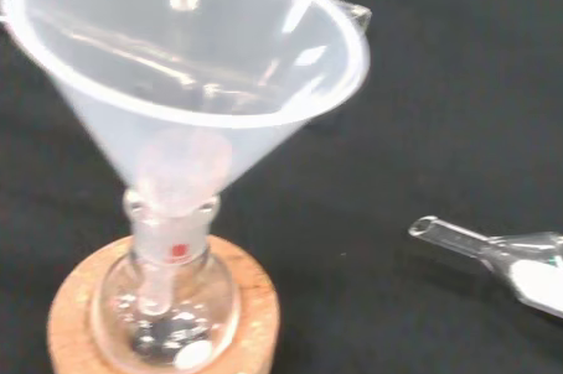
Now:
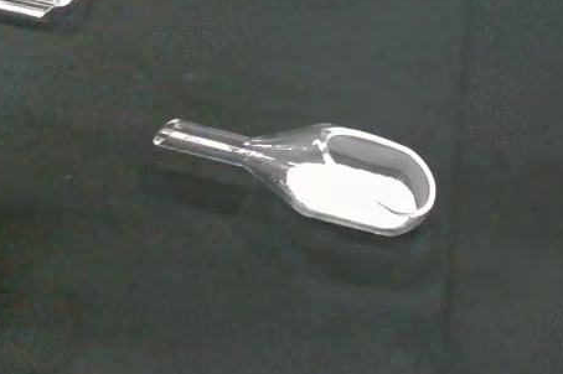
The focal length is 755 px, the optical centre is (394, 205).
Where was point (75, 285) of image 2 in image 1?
[357, 344]
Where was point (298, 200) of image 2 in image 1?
[522, 291]
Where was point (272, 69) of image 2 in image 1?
[486, 176]
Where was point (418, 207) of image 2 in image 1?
out of view
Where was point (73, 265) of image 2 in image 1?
[354, 327]
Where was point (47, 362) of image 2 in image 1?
out of view
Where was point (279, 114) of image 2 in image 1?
[495, 215]
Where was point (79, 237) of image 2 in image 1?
[356, 304]
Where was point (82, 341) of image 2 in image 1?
out of view
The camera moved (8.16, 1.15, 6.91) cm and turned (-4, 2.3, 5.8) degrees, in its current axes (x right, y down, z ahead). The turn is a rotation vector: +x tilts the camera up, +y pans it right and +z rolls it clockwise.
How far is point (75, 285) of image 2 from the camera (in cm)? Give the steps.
In image 1: (357, 344)
Lens distortion: small
With the camera's turn undone = (357, 344) rotated by (4, -2.3, -5.8) degrees = (339, 295)
Shift in x = 339 − 75 = 264 px
Pixels from centre = 339 − 394 = -55 px
Depth = (focal length × move right − pixels from centre × move ahead) / shift = (755 × 8.16 − (-55) × 6.91) / 264 = (6160.8 − (-380.05)) / 264 = 6540.85 / 264 = 24.8 cm
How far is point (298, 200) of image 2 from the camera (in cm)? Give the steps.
In image 1: (522, 291)
Lens distortion: small
With the camera's turn undone = (522, 291) rotated by (4, -2.3, -5.8) degrees = (496, 226)
Shift in x = 496 − 298 = 198 px
Pixels from centre = 496 − 394 = 102 px
Depth = (focal length × move right − pixels from centre × move ahead) / shift = (755 × 8.16 − 102 × 6.91) / 198 = (6160.8 − 704.82) / 198 = 5455.98 / 198 = 27.6 cm
